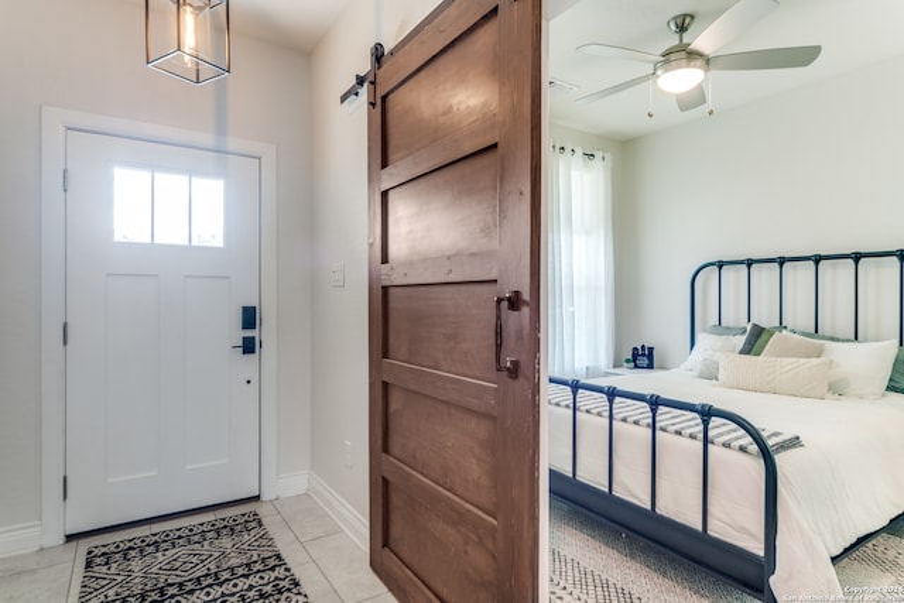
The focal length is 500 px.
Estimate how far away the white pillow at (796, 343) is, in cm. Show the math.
Edge pixels: (765, 347), (824, 349)
Physical span ≈ 36.1 cm
Apparent span = √((824 − 765)² + (349 − 347)²) = 59 px
Distance from the camera = focal length × physical span / apparent span = 500 × 36.1 / 59 = 305.9 cm
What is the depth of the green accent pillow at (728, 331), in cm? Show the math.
Edge pixels: (705, 330), (746, 331)
Physical span ≈ 31.1 cm
Apparent span = √((746 − 705)² + (331 − 330)²) = 41 px
Distance from the camera = focal length × physical span / apparent span = 500 × 31.1 / 41 = 379.3 cm
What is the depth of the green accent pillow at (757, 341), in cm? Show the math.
Edge pixels: (758, 324), (745, 355)
Physical span ≈ 22.4 cm
Apparent span = √((758 − 745)² + (355 − 324)²) = 34 px
Distance from the camera = focal length × physical span / apparent span = 500 × 22.4 / 34 = 329.4 cm
